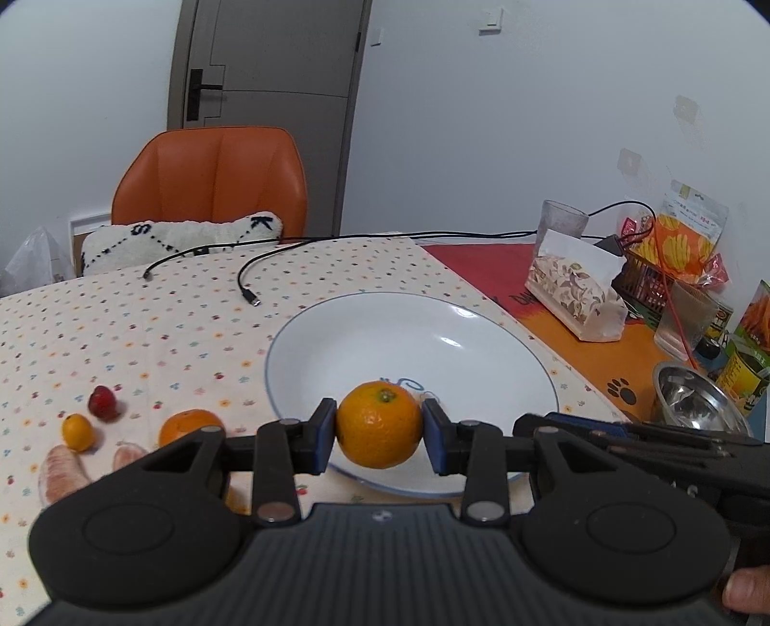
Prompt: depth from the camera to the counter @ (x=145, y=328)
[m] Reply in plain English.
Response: In this image, the depth of the counter @ (x=145, y=328) is roughly 0.288m.

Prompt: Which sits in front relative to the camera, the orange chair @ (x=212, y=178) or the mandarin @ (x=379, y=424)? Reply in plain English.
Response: Of the two, the orange chair @ (x=212, y=178) and the mandarin @ (x=379, y=424), the one nearest the camera is the mandarin.

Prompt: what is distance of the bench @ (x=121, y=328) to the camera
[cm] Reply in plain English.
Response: From the viewpoint of this photo, the bench @ (x=121, y=328) is 28.1cm away.

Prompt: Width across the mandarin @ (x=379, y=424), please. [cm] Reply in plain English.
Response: The breadth of the mandarin @ (x=379, y=424) is about 3.3cm.

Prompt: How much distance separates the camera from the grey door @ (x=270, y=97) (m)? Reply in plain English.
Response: The grey door @ (x=270, y=97) has a depth from the camera of 1.321m.

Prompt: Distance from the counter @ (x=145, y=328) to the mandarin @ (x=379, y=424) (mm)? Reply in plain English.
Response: The estimated distance from the counter @ (x=145, y=328) to the mandarin @ (x=379, y=424) is 278mm.

